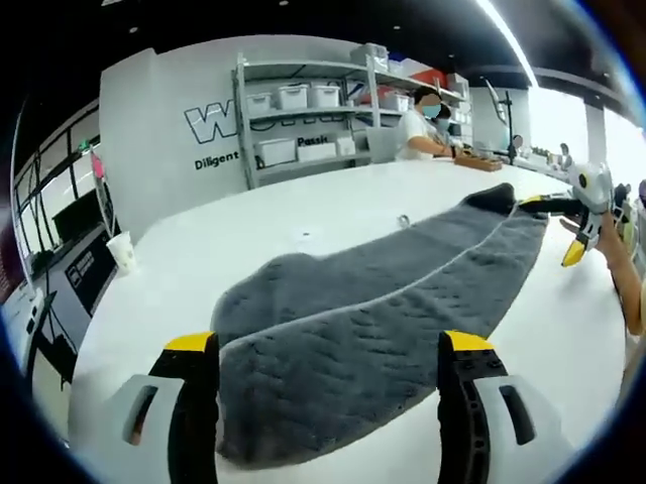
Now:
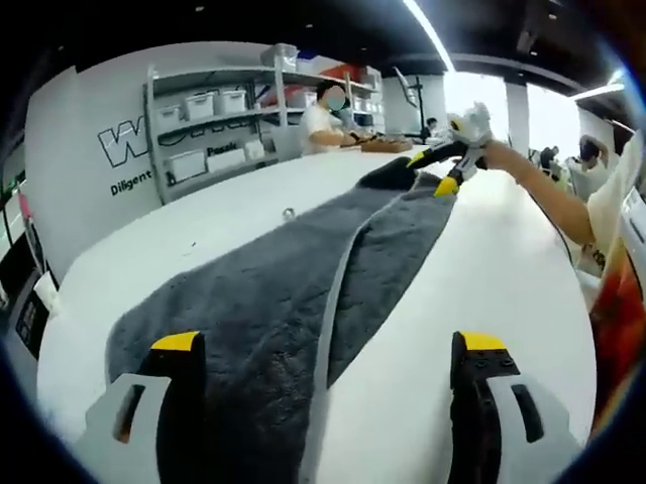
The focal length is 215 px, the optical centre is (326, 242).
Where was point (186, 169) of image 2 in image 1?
[276, 156]
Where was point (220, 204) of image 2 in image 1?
[325, 197]
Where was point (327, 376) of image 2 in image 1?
hidden
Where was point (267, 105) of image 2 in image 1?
[360, 103]
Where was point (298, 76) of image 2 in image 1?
[390, 77]
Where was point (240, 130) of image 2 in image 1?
[332, 124]
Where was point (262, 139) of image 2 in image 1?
[354, 137]
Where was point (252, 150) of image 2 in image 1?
[344, 146]
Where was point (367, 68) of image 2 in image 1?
[455, 75]
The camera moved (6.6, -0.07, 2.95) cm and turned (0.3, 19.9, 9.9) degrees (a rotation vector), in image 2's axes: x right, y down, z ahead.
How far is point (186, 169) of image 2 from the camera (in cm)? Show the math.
Match in image 1: (276, 156)
Lens distortion: too large to triangulate
Depth by eye ≈ 173.4 cm
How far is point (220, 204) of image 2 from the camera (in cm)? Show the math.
Match in image 1: (325, 197)
Lens distortion: too large to triangulate
Depth by eye ≈ 54.7 cm
